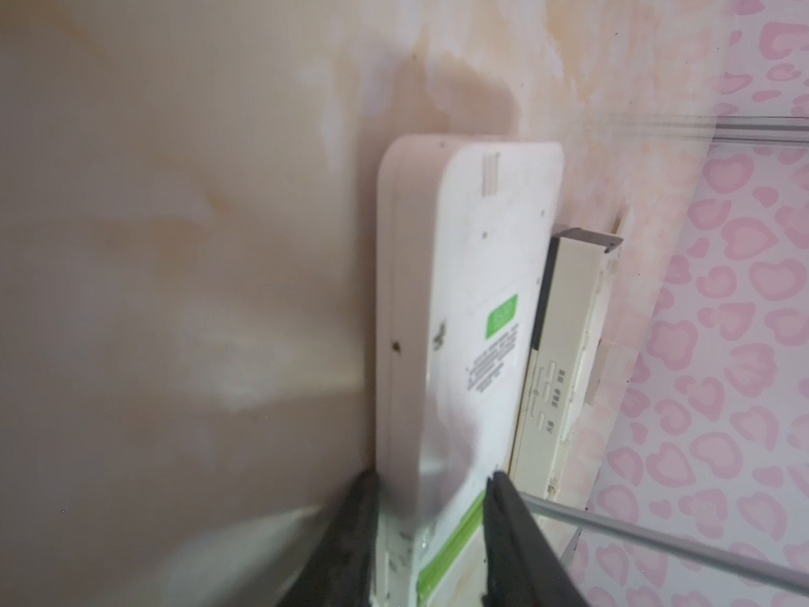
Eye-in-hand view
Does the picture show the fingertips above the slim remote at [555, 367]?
no

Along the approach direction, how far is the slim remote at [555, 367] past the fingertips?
approx. 6.8 centimeters

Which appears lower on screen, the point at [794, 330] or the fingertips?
the fingertips

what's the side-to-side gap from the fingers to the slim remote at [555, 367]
5.9 centimeters to the right

